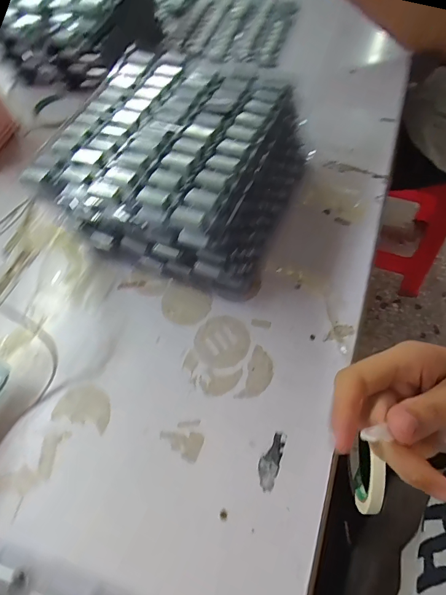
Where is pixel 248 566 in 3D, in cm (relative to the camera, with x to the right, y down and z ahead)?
(1.9, 20.2, 27.4)

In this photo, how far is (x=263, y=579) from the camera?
0.269 meters

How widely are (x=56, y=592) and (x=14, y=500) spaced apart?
0.255 ft

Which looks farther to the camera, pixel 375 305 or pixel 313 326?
pixel 375 305

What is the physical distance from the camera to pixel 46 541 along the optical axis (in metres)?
0.280

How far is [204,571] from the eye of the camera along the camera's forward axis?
0.274m

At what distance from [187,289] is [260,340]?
95 millimetres

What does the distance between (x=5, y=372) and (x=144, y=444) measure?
0.159m

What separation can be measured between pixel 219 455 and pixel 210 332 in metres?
0.116

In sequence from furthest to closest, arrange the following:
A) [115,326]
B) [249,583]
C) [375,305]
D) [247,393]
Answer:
[375,305]
[115,326]
[247,393]
[249,583]

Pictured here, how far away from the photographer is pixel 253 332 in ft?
1.216

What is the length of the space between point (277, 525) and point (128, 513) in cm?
11.9

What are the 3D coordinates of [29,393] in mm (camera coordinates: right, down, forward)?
(-184, 92, 349)

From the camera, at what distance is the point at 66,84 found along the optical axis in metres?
0.584

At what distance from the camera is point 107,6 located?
0.516 m

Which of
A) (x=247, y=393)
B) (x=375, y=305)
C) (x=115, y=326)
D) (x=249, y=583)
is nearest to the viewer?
(x=249, y=583)

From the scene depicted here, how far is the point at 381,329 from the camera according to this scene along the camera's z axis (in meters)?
1.163

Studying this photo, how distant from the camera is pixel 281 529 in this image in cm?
28.1

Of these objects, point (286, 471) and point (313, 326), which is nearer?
point (286, 471)

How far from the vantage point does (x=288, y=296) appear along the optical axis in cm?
38.7

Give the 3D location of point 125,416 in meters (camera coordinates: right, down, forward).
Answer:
(-0.090, 0.109, 0.334)

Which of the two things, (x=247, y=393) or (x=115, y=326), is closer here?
(x=247, y=393)

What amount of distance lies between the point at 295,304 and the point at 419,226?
4.174 ft
